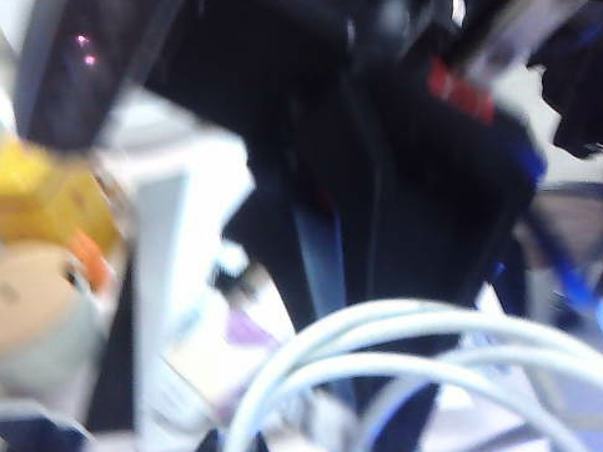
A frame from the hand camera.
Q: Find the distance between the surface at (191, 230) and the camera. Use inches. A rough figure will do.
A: 20 inches
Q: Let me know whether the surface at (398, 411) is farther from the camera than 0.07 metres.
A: yes
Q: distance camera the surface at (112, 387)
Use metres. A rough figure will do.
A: 0.43 metres
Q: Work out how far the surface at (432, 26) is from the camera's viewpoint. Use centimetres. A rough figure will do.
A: 14 centimetres
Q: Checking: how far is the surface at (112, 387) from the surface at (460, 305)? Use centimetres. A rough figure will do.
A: 37 centimetres
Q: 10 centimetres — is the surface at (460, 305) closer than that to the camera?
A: no
